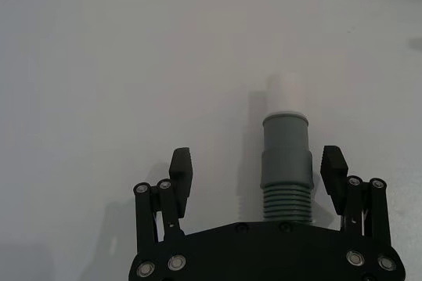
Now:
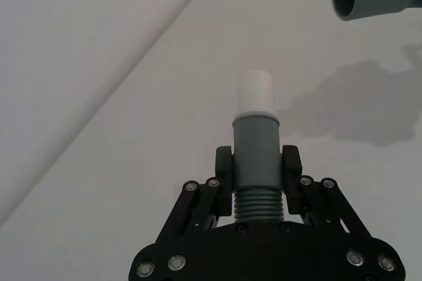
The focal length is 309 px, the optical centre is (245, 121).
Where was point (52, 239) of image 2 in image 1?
out of view
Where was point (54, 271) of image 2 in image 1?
out of view
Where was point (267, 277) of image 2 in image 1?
on the gripper
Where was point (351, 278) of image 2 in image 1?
on the gripper
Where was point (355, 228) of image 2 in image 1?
on the gripper
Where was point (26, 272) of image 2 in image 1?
out of view
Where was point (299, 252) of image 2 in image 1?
on the gripper
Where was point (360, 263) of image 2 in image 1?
on the gripper
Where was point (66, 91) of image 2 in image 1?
out of view
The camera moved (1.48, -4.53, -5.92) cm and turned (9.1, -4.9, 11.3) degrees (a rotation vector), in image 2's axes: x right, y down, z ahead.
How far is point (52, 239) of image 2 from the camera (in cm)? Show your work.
Same point in image 1: out of view, so can't triangulate
Estimated depth ≈ 20.4 cm
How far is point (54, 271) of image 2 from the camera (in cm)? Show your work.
Same point in image 1: out of view, so can't triangulate
Estimated depth ≈ 19.2 cm
